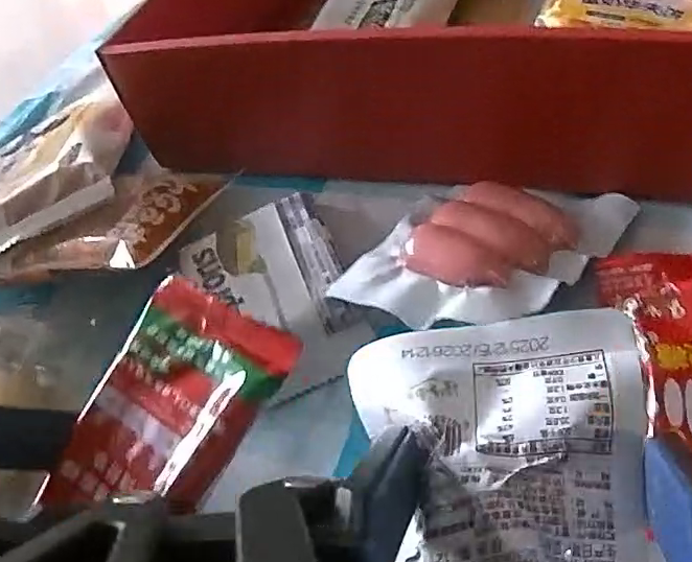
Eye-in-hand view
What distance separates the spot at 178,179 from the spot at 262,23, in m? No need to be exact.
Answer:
0.13 m
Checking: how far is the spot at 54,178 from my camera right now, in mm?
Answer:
296 mm
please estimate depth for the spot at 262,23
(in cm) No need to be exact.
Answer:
40 cm
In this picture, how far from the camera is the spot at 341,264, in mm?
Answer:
267 mm
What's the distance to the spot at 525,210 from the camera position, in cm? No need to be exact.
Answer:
25 cm
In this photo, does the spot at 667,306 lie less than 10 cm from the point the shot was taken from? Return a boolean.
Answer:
False
